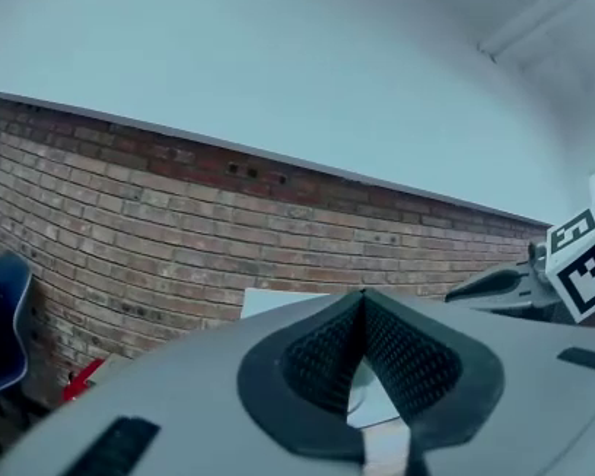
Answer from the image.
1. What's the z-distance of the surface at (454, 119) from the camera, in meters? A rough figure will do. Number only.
0.88
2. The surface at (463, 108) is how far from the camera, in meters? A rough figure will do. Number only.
0.89
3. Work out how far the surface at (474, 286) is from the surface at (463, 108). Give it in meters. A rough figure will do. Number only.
1.30
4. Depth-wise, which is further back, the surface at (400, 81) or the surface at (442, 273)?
surface at (442, 273)
